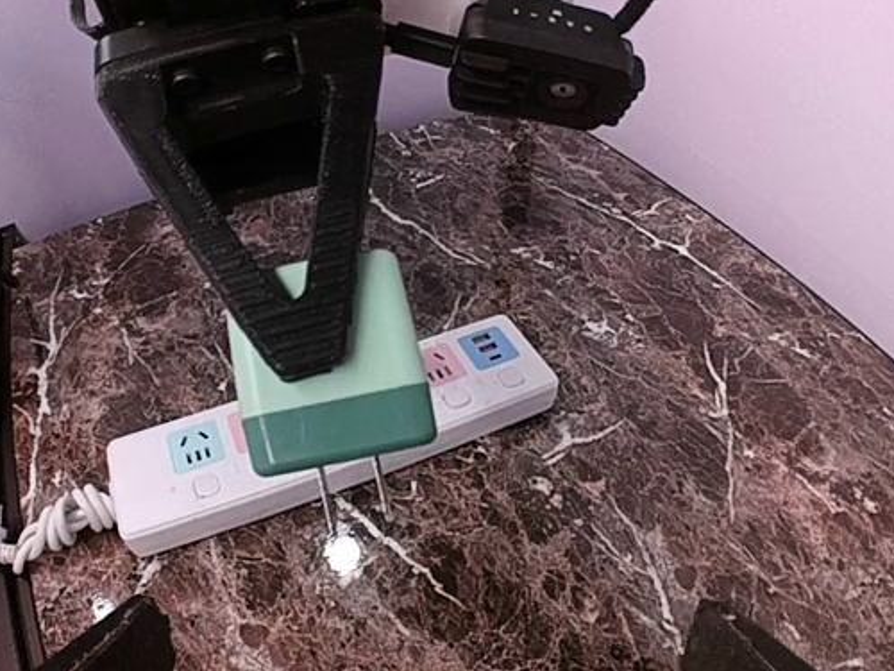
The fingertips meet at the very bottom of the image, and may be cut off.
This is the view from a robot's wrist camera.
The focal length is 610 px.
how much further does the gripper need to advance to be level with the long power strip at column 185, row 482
20.8 cm

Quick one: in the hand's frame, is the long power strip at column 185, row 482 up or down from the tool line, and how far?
down 14.4 cm

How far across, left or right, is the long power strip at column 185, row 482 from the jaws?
left 14.8 cm

